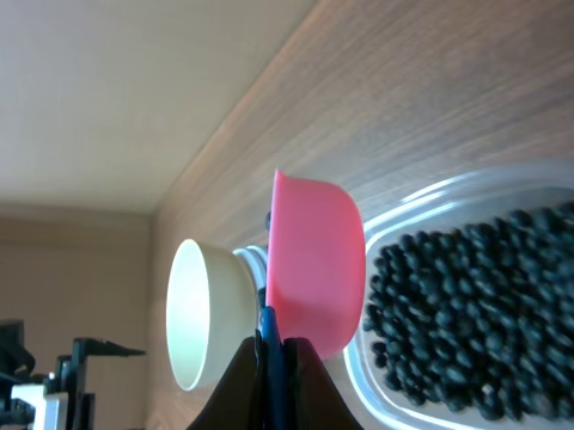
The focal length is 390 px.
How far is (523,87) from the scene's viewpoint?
229mm

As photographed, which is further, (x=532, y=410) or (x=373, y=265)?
(x=373, y=265)

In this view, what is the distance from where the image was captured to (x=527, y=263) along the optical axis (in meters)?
0.187

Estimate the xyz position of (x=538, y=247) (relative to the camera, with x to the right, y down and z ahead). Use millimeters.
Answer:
(119, 15, 184)

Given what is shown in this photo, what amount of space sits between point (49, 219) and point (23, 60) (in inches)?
25.69

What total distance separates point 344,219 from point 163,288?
0.920 metres

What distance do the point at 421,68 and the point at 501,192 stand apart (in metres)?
0.165

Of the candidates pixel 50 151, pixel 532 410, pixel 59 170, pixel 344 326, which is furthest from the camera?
pixel 59 170

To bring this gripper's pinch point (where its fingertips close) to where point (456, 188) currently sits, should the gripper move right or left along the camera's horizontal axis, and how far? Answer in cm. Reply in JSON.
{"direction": "right", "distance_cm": 8.1}

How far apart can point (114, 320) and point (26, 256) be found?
283 millimetres

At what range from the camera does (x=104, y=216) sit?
3.642 feet

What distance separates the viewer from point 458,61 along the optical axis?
0.883 feet

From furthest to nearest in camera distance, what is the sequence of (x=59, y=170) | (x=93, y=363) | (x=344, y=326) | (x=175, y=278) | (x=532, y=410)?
(x=93, y=363) > (x=59, y=170) > (x=175, y=278) > (x=532, y=410) > (x=344, y=326)

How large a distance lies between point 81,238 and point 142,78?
2.229ft

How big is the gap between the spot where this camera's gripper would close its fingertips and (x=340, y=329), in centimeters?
3.8

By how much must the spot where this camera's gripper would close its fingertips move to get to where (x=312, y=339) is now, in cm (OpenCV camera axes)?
(1.0, 0.5, 2.8)

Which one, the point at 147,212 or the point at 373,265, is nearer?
the point at 373,265

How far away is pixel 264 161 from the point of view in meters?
0.522

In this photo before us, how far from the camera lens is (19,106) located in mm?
605

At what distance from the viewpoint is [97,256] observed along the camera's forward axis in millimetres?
1078

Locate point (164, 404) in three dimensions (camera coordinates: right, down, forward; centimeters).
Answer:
(-28.4, 43.9, 88.8)

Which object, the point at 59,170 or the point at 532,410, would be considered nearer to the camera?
the point at 532,410

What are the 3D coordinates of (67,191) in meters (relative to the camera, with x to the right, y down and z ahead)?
(-0.554, -0.059, 0.962)

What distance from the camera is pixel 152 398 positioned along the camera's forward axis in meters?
1.005

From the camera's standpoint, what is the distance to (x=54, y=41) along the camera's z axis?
474mm

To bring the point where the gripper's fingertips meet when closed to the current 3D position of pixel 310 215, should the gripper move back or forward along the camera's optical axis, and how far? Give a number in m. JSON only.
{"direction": "forward", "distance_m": 0.039}

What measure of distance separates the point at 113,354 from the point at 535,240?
48.2 centimetres
